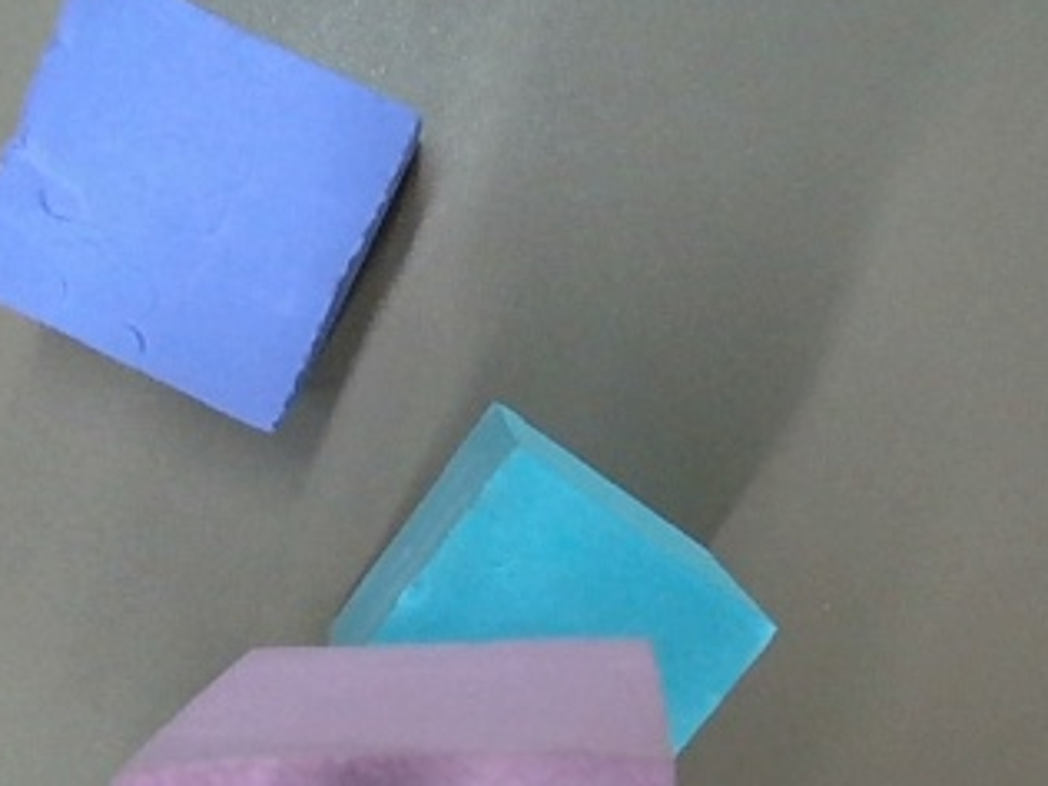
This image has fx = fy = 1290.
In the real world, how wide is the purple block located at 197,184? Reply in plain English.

The width of the purple block located at 197,184 is 5.9 cm.

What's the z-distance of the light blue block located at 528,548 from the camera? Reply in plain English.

The range from the camera to the light blue block located at 528,548 is 22.5 cm.

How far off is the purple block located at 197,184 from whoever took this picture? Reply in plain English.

The purple block located at 197,184 sits 21.0 cm from the camera.

